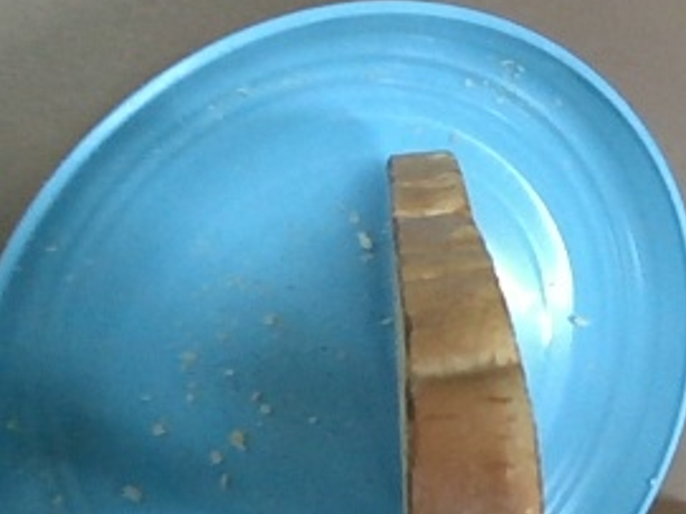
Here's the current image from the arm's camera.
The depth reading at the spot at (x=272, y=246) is 25.4 cm.
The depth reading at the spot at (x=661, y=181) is 27.1 cm.
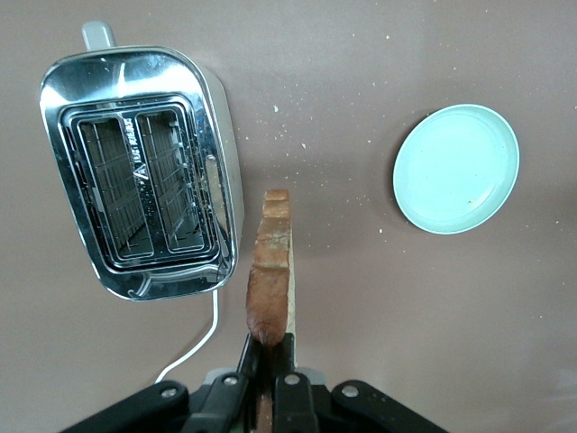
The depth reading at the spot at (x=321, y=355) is 64.2 cm.
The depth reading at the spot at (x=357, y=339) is 63.8 cm.
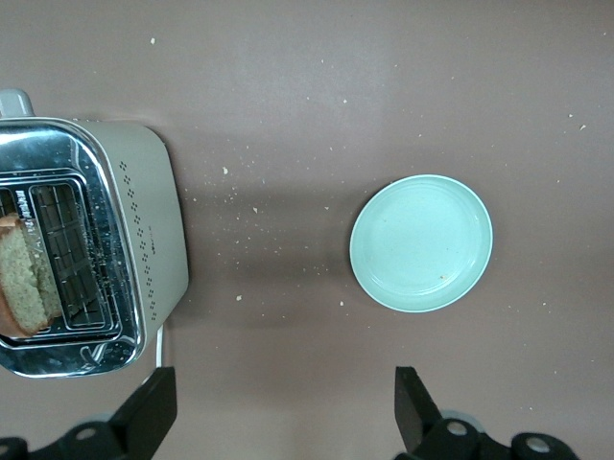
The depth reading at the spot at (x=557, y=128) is 49.8 cm.
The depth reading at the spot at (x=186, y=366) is 57.4 cm.
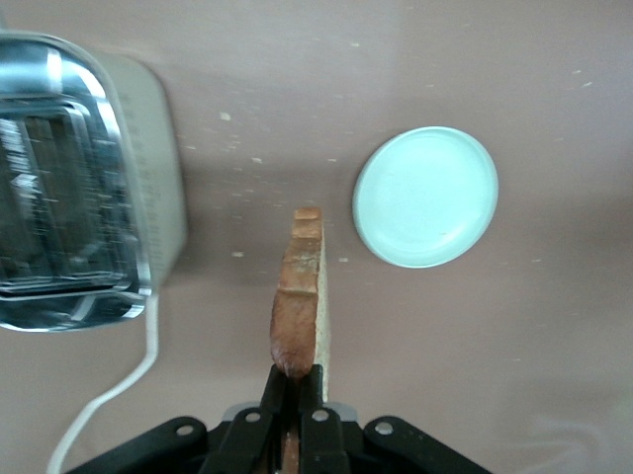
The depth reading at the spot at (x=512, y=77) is 50.1 cm.
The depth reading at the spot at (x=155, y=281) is 36.6 cm.
